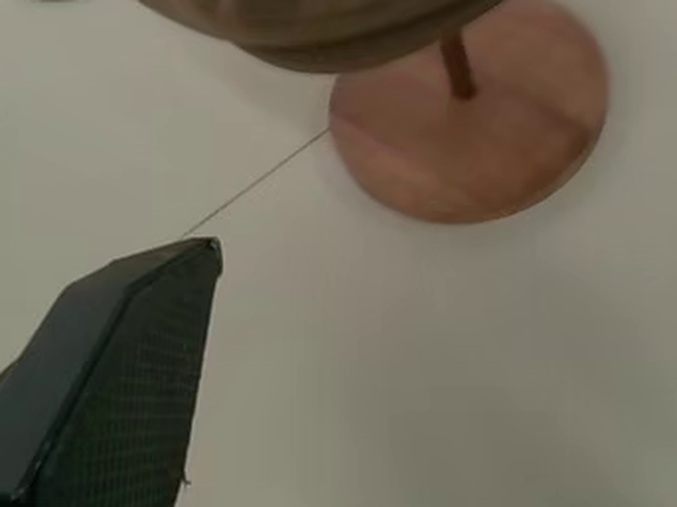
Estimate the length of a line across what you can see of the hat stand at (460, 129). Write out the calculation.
True span ≈ 13.4 cm
Edges: (355, 178), (604, 64)
Apparent span = √((604 - 355)² + (178 - 64)²) = 274 px
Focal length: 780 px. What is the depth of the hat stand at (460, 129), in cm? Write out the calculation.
Distance = focal length · true span / apparent span = 780 · 13.4 / 274 = 38.1 cm
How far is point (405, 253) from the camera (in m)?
0.362
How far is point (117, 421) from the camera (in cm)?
7.0
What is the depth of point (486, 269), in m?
0.349
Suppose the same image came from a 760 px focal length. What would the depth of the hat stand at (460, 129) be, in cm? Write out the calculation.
Distance = focal length · true span / apparent span = 760 · 13.4 / 274 = 37.2 cm
